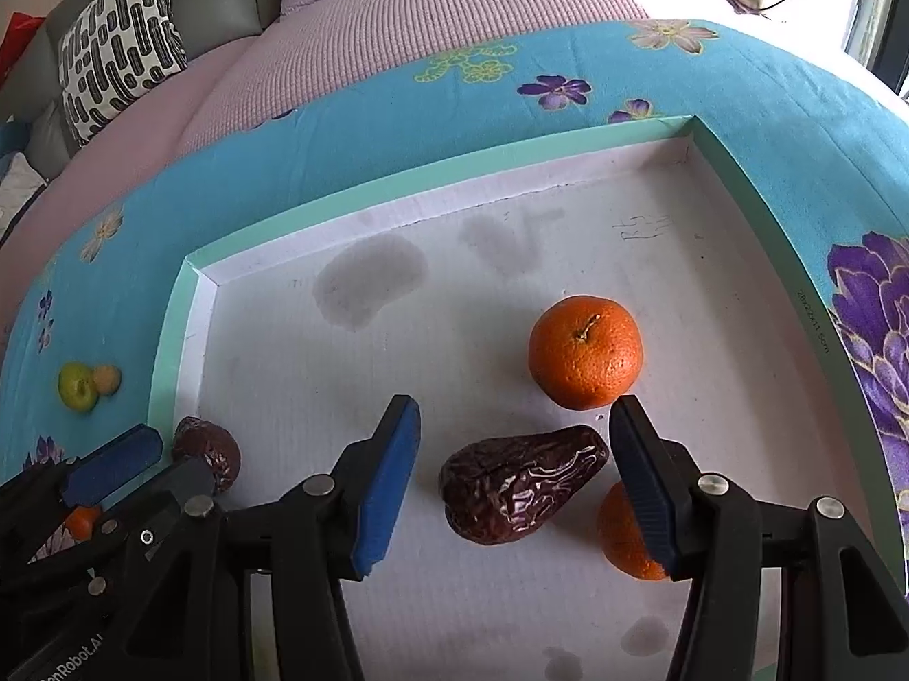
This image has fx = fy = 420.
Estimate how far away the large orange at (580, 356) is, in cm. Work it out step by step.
Actual size ≈ 3.7 cm
Edge pixels: (545, 392), (626, 311)
Size in the image = √((626 - 545)² + (392 - 311)²) = 115 px
Distance from the camera = focal length × actual size / size in the image = 420 × 3.7 / 115 = 13.5 cm
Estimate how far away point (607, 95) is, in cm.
24.2
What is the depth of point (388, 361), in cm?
16.9
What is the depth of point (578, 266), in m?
0.18
